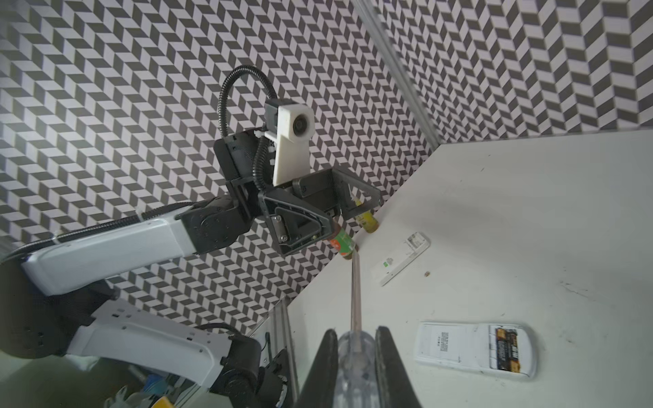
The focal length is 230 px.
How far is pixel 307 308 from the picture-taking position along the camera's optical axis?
0.62 m

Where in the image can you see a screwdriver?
[355,290]

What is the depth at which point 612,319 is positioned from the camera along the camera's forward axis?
23.5 cm

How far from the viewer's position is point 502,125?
552 mm

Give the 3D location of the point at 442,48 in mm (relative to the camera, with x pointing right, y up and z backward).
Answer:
(223, 374, -544)

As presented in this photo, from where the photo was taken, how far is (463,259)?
0.40 m

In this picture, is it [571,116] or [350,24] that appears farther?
[350,24]

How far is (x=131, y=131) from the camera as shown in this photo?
0.53 metres

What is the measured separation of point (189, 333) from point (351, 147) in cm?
59.9

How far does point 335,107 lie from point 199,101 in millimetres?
359

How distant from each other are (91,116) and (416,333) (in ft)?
2.58

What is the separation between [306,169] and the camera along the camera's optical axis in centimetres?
27.6

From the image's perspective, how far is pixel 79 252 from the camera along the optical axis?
254 mm

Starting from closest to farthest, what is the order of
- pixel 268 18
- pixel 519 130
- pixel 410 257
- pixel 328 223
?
1. pixel 328 223
2. pixel 410 257
3. pixel 519 130
4. pixel 268 18

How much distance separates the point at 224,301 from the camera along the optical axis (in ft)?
2.29

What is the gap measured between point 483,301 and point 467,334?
54 mm

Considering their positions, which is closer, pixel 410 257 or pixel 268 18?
pixel 410 257

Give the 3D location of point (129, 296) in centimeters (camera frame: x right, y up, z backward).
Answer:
(-58.9, -20.7, -60.5)
